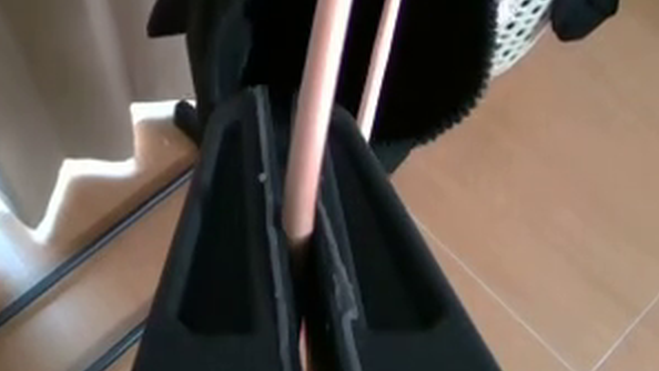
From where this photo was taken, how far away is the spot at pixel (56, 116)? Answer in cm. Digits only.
106
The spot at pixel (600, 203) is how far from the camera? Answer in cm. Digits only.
142
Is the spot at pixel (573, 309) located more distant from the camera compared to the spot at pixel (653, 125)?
no
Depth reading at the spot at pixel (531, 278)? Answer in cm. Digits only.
132
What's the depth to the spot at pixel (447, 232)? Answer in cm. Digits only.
134
